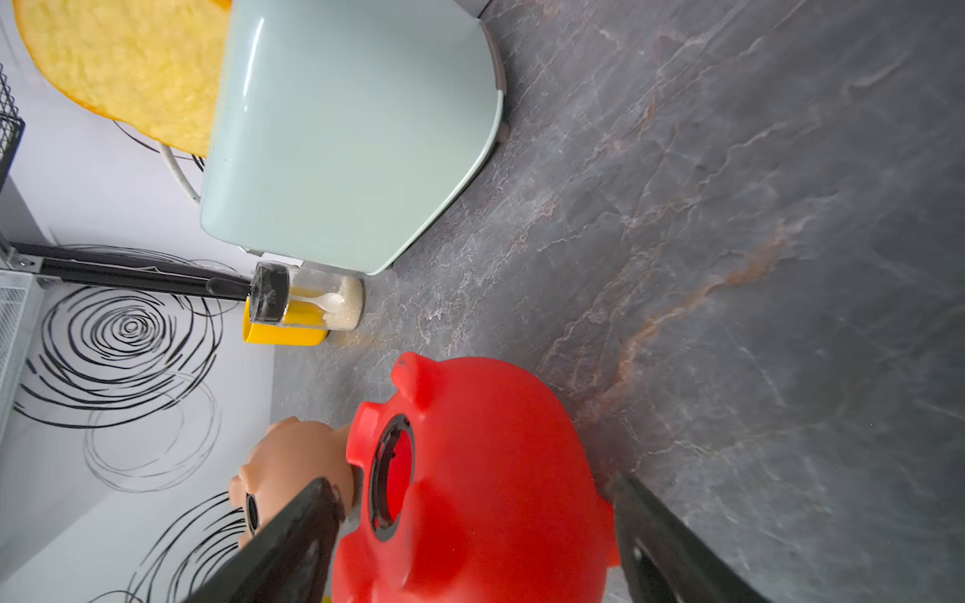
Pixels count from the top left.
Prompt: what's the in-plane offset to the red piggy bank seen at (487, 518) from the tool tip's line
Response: 0.2 inches to the right and 0.6 inches down, then it's aligned.

